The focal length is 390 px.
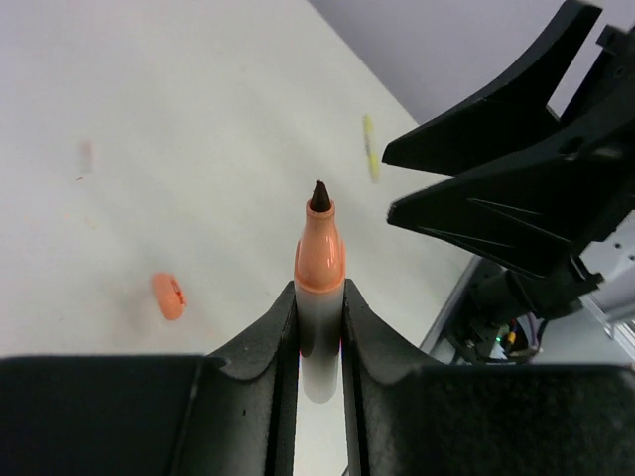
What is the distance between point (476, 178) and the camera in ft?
0.542

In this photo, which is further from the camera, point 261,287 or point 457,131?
point 261,287

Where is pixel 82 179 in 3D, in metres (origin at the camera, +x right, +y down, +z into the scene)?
(-0.210, -0.053, 0.337)

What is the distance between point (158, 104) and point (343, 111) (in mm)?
288

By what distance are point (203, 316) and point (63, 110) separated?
23.5 centimetres

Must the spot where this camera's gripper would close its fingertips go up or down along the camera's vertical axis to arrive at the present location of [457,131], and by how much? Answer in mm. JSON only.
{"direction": "up", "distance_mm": 81}

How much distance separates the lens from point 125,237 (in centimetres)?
33.3

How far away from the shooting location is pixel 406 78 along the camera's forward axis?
29.91 inches

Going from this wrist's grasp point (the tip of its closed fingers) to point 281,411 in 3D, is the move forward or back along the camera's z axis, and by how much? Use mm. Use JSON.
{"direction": "back", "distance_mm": 79}

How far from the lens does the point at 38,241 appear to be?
0.296 meters

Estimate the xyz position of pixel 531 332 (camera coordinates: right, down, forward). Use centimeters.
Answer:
(30.9, 13.8, 57.3)

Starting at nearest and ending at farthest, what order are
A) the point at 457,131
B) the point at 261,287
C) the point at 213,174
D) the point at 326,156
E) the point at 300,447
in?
the point at 457,131 < the point at 300,447 < the point at 261,287 < the point at 213,174 < the point at 326,156

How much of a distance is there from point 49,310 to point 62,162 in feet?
0.444

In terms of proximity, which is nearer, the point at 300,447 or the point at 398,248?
the point at 300,447

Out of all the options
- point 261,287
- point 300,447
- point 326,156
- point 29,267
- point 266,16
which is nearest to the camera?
point 29,267

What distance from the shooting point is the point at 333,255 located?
0.330ft

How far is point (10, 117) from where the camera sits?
330 millimetres

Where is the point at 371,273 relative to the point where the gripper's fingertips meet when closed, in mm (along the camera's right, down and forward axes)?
(60, 21, 319)

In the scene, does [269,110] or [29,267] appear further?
[269,110]

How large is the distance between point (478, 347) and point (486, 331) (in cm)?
3.2

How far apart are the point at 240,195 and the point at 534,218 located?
0.311m

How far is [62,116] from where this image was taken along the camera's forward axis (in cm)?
35.6

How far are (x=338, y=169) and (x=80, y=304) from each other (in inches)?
13.71

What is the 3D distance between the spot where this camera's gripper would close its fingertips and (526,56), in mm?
168

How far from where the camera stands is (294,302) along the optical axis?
0.384ft

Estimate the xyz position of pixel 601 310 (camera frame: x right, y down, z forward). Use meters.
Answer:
(0.536, 0.136, 0.738)

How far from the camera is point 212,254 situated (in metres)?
0.369
